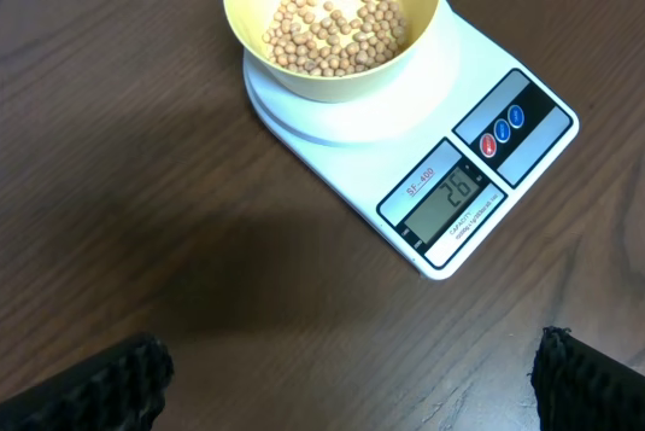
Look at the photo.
Operator: Need depth of the grey display seen at <455, 199> from the camera. Give it in centimeters.
Robot: 24.5
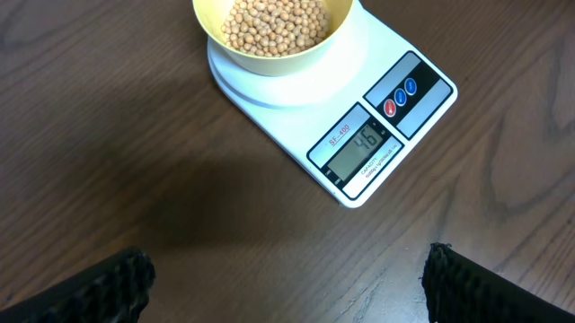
Operator: Need depth of the display seen at <365, 143> from the camera. Give it in centimeters.
Robot: 24.7
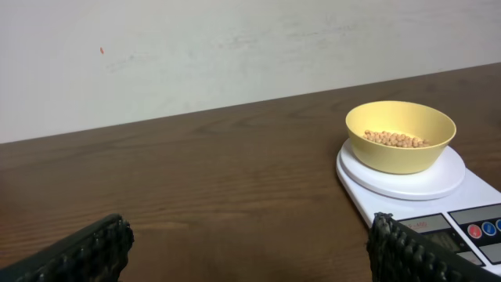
Operator: Need depth of the bowl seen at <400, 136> from the camera. Give it in centimeters.
Robot: 33.2
